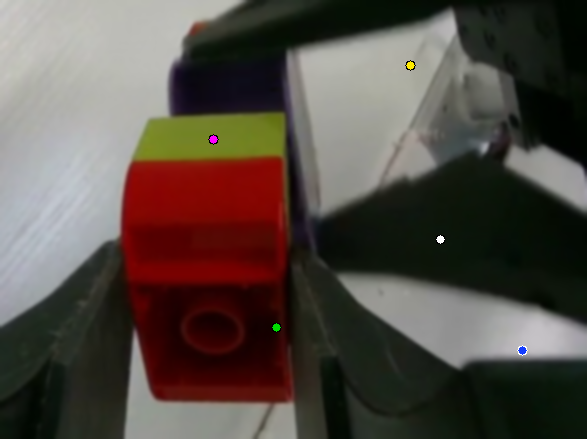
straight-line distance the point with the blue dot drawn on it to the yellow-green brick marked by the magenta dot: 579 millimetres.
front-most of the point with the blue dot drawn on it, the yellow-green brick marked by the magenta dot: The yellow-green brick marked by the magenta dot.
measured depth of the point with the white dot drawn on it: 196 millimetres.
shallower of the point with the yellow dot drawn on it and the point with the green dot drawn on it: The point with the green dot drawn on it.
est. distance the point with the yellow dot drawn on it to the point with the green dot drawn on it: 428 millimetres.
